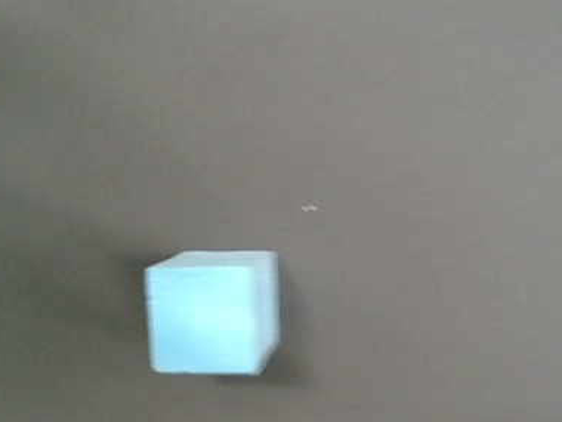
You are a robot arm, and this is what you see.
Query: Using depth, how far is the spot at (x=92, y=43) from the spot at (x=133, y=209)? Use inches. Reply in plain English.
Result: Approximately 4.2in.
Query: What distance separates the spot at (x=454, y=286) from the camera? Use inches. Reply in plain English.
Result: Roughly 13.7in.
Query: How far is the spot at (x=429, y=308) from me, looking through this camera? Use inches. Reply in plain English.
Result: I'd say 13.8in.
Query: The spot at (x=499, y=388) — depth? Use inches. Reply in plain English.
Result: Approximately 13.6in.
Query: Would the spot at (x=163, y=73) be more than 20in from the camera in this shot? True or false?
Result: false
